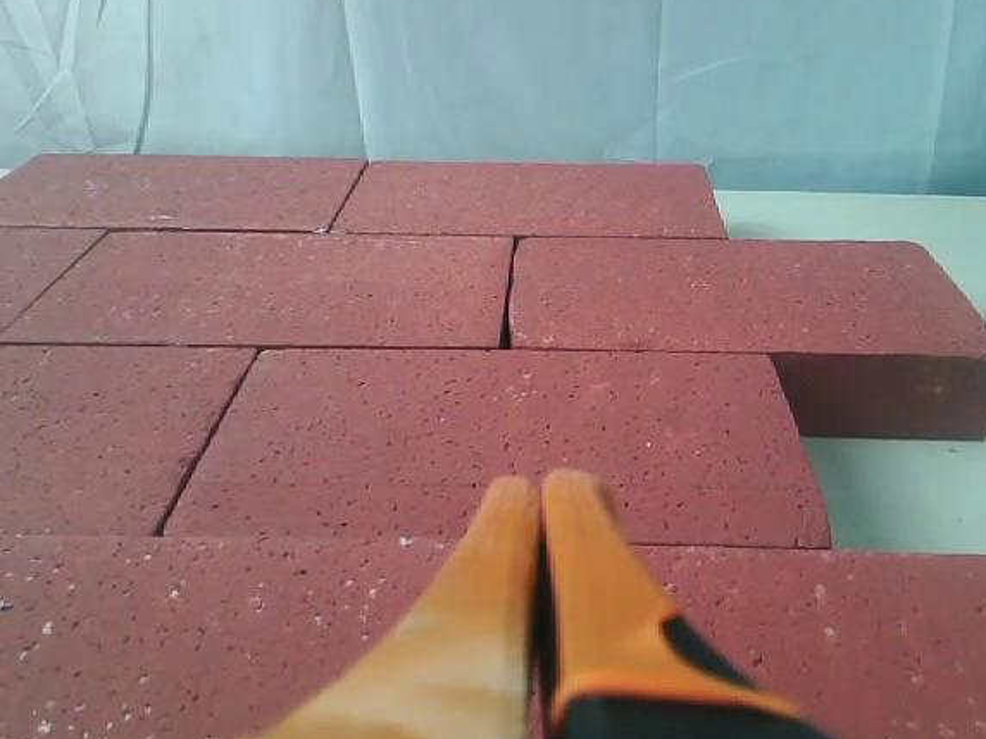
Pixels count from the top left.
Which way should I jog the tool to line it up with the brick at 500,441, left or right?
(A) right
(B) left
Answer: B
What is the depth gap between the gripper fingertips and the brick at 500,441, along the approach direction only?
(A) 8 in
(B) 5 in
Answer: A
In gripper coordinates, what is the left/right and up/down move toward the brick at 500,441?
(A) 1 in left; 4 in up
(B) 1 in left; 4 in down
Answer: B
